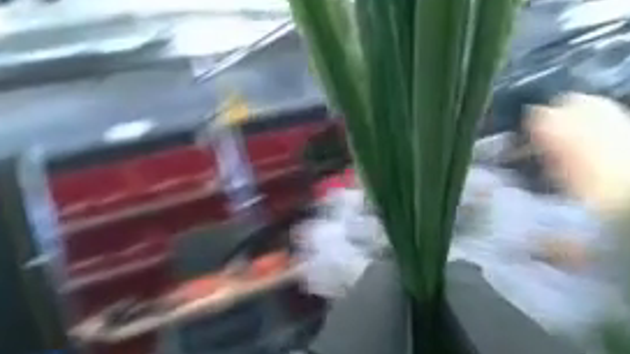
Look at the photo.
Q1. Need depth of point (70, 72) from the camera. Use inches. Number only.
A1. 166

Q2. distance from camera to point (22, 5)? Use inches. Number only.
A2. 157

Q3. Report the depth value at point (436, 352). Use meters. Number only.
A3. 0.09

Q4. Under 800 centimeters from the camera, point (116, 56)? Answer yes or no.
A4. Yes

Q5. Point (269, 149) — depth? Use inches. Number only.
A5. 178

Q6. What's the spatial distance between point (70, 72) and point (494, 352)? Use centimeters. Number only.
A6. 440

